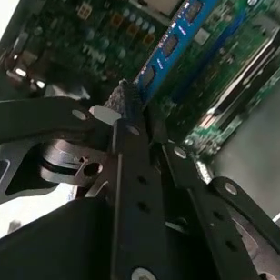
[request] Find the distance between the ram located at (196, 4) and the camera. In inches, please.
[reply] Depth: 6.1 inches.
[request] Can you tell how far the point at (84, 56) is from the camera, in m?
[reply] Close to 0.356 metres.
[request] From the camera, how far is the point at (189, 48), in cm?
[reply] Around 36.3 centimetres.
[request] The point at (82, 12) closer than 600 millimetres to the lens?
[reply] yes
